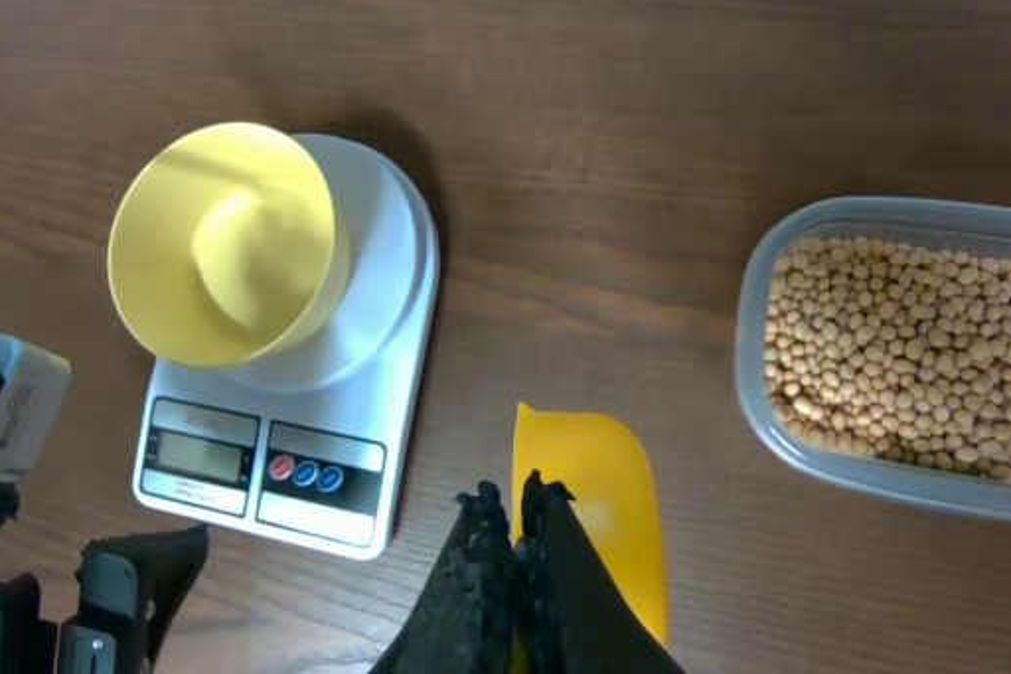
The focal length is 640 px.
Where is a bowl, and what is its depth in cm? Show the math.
Location: (984, 230)
Edge pixels: (929, 506), (951, 202)
Size in pixels = √((951 − 929)² + (506 − 202)²) = 305 px
True size ≈ 12.0 cm
Depth = focal length × true size / size in pixels = 640 × 12.0 / 305 = 25.2 cm
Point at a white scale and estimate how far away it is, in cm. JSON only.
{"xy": [273, 435], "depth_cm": 34.3}
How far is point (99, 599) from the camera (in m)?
0.201
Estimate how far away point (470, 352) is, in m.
0.354
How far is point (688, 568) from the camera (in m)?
0.316
